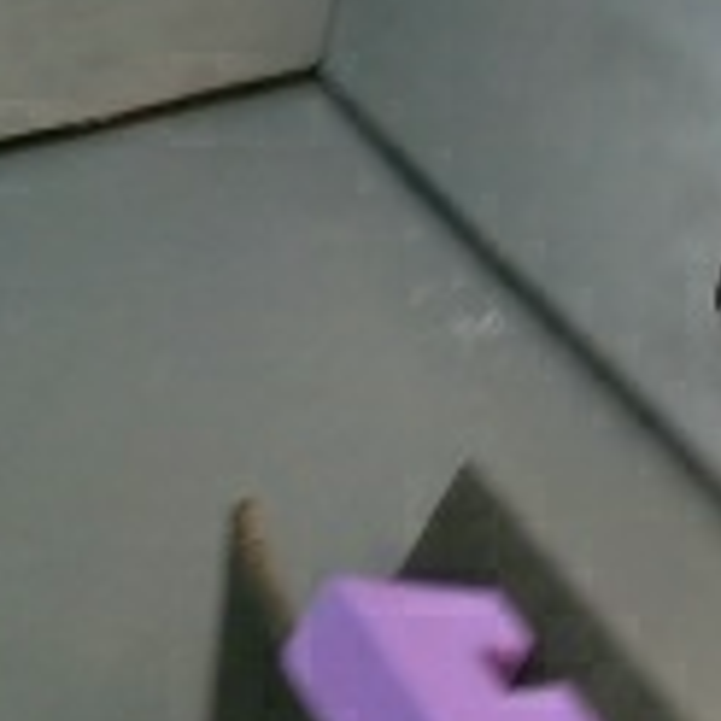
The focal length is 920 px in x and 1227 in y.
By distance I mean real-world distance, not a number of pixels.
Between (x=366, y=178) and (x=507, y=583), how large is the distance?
0.765ft

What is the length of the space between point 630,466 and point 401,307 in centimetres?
11.9

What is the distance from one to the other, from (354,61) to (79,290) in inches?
8.16

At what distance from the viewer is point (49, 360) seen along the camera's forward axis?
37.6cm

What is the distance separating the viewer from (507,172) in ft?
1.552

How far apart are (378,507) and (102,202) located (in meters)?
0.181

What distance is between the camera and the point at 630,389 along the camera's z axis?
1.373 ft

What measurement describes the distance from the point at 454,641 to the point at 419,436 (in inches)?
5.44

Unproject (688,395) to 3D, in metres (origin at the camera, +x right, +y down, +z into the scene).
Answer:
(0.149, 0.012, 0.405)

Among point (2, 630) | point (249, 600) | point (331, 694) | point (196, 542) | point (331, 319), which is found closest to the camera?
point (331, 694)

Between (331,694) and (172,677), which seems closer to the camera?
(331,694)

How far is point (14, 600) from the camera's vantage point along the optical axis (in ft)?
1.018

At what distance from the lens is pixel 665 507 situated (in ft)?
1.277

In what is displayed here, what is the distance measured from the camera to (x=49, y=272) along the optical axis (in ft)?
1.333

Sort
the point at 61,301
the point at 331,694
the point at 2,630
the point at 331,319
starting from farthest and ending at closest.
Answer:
the point at 331,319 → the point at 61,301 → the point at 2,630 → the point at 331,694

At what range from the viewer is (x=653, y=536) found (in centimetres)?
37.7

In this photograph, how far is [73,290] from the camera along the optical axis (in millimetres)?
403

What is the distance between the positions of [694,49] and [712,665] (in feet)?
0.764

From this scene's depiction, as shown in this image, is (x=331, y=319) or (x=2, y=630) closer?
(x=2, y=630)

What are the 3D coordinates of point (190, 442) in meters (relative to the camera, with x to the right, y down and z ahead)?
(-0.063, 0.023, 0.363)

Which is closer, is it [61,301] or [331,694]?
[331,694]

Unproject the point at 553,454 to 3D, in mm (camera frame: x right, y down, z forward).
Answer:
(84, 30, 396)

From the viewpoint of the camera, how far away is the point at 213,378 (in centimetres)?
38.7
